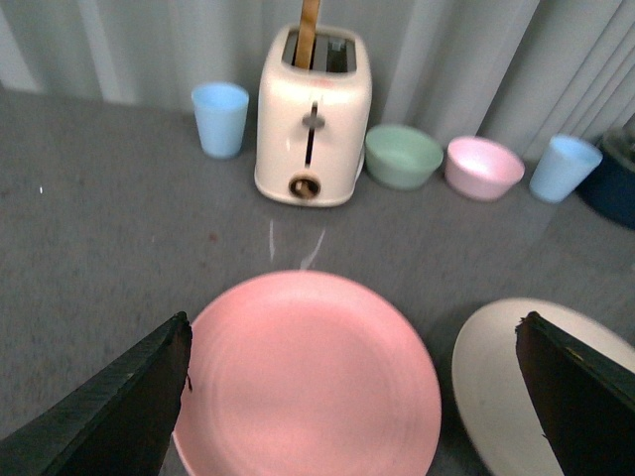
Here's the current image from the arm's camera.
Need the left-right offset of the pink plate @ (307, 372) wrt the fingertips. Reply in plain English. -> I'd say 1.8 cm left.
How far should the end effector advance along its axis to be level with the pink plate @ (307, 372)? Reply in plain English. -> That'd be 18.0 cm.
Is it an upward or downward move in the gripper's image to point at the pink plate @ (307, 372)? Reply in plain English. -> Down, toward the pink plate @ (307, 372).
